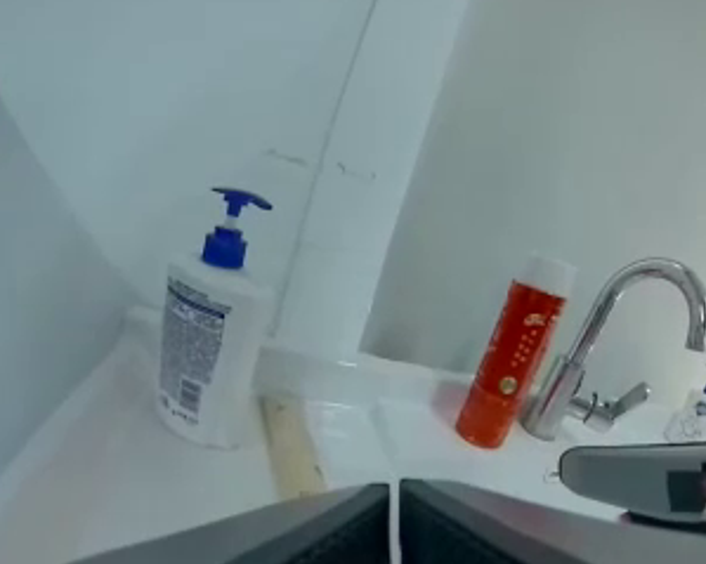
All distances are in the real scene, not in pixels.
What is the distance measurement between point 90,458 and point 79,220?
0.26 metres

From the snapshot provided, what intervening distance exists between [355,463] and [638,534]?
0.27 m

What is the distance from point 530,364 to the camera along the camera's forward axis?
0.32 metres

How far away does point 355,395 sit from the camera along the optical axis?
1.258 ft

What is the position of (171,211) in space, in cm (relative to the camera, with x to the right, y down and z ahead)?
(-18.6, -7.3, 35.0)

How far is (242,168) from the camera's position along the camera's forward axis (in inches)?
13.80

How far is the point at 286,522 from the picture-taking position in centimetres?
7.7

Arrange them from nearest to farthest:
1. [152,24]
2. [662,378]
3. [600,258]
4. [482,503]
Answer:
[482,503] < [152,24] < [600,258] < [662,378]

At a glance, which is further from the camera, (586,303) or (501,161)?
(586,303)

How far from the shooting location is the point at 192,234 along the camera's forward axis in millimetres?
358

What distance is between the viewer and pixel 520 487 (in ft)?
0.99

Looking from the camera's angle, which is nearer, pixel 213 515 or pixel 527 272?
pixel 213 515

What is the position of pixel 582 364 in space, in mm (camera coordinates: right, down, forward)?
(282, 101, 379)

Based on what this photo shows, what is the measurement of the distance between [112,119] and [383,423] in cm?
42.5

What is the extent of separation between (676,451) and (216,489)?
27.2cm

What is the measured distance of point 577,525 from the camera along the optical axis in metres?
0.06

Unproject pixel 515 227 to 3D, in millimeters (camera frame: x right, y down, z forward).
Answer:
(277, -97, 570)

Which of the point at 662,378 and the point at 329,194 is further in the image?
the point at 662,378

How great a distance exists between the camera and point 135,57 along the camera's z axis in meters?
0.31

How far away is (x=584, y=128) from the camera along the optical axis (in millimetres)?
552

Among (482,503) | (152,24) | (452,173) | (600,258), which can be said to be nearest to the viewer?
(482,503)

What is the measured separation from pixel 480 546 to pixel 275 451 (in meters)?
0.25

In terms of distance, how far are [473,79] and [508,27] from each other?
0.13m
